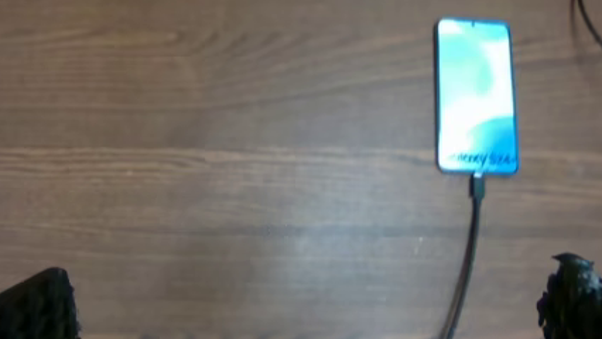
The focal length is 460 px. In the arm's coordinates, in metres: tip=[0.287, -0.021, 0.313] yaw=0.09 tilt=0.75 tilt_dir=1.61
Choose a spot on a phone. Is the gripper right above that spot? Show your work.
Phone: pixel (475, 85)
Going straight down, the gripper lands at: (276, 272)
Gap right in the image: about 0.191 m
Gap up in the image: about 0.178 m
Image right, in the arm's axes = (cos(yaw), sin(yaw)) = (cos(0.09), sin(0.09)) = (0.996, 0.090)
Image up, in the arm's axes = (-sin(yaw), cos(yaw)) = (-0.090, 0.996)
Move = gap right * image right + gap up * image up = 0.191 * (0.996, 0.090) + 0.178 * (-0.090, 0.996) = (0.174, 0.194) m
Target = tip + move = (0.287, -0.021) + (0.174, 0.194) = (0.461, 0.173) m
Distance to move = sqrt(0.174^2 + 0.194^2) = 0.261 m
Lined up (within 0.02 m)? 0.261 >= 0.02, so no
